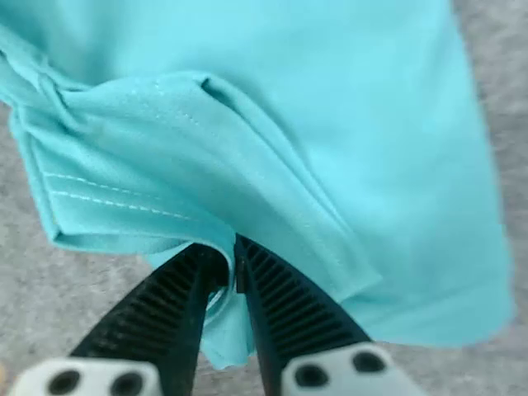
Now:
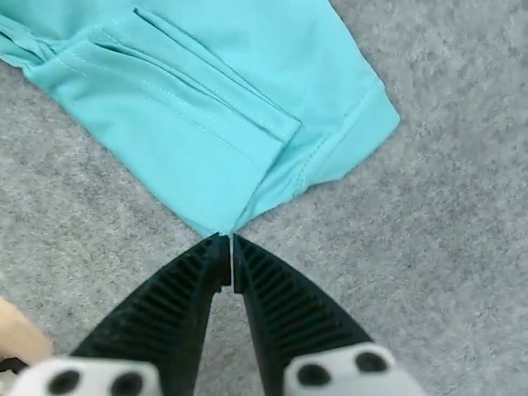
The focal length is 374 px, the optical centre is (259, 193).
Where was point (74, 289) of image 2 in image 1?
[41, 331]
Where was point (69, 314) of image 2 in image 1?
[31, 352]
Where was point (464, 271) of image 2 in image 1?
out of view
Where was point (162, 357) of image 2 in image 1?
on the gripper
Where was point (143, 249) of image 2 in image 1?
hidden
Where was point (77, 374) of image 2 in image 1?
on the gripper
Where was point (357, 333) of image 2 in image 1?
on the gripper
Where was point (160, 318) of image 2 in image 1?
on the gripper
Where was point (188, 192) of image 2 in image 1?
hidden
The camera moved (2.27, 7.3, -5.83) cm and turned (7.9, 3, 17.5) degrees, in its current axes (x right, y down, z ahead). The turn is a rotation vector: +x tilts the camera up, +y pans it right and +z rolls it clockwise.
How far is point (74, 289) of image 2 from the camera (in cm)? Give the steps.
Match in image 1: (41, 331)
Lens distortion: small
Corrected for the turn = (41, 331) rotated by (-7.9, -3, -17.5) degrees = (62, 469)
Shift in y = 469 - 289 = 180 px
Pixels from centre = 469 - 193 = 276 px
Depth = (focal length · move down - pixels from centre · move ahead) / shift = (374 · 7.3 - 276 · (-5.83)) / 180 = (2730.2 - (-1609.08)) / 180 = 4339.28 / 180 = 24.1 cm
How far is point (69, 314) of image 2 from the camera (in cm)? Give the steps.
Match in image 1: (31, 352)
Lens distortion: small
Corrected for the turn = (31, 352) rotated by (-7.9, -3, -17.5) degrees = (57, 497)
Shift in y = 497 - 314 = 183 px
Pixels from centre = 497 - 193 = 304 px
Depth = (focal length · move down - pixels from centre · move ahead) / shift = (374 · 7.3 - 304 · (-5.83)) / 183 = (2730.2 - (-1772.32)) / 183 = 4502.52 / 183 = 24.6 cm
